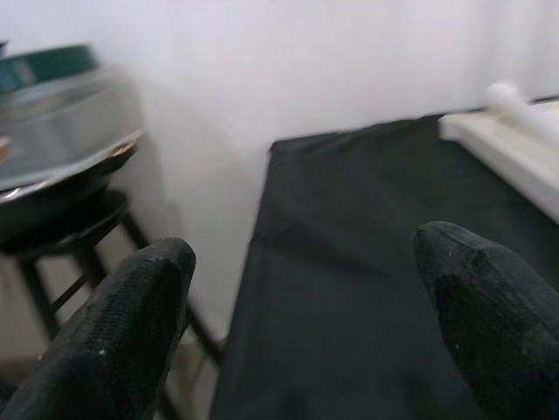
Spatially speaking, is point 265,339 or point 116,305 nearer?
point 116,305

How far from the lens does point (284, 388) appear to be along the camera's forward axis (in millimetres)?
250

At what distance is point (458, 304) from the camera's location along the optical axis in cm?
7.7

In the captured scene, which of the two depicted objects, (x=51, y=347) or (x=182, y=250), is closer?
(x=51, y=347)

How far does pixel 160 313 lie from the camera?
0.075m

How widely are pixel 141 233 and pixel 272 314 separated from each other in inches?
21.45

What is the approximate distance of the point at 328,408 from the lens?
0.765 feet

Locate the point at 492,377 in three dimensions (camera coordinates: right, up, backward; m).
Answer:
(0.040, -0.032, -0.068)

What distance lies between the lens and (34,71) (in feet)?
1.692

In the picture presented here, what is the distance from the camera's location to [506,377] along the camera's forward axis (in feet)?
0.210

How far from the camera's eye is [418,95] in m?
0.765

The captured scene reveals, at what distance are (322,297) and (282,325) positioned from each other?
4.6 cm

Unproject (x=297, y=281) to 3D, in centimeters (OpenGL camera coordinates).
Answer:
(1.2, -6.9, -34.6)

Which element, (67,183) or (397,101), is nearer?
(67,183)

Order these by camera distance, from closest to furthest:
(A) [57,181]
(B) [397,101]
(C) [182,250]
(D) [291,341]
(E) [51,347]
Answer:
1. (E) [51,347]
2. (C) [182,250]
3. (D) [291,341]
4. (A) [57,181]
5. (B) [397,101]

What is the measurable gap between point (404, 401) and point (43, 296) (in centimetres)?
67.2

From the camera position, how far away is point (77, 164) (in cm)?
53.7

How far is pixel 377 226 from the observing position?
40.4cm

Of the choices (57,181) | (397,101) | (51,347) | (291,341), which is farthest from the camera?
(397,101)

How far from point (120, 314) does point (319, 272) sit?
0.296 metres

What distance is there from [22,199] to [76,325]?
0.539 meters

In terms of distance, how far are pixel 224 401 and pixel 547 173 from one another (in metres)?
0.400

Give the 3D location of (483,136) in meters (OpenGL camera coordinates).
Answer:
(0.285, 0.105, -0.507)
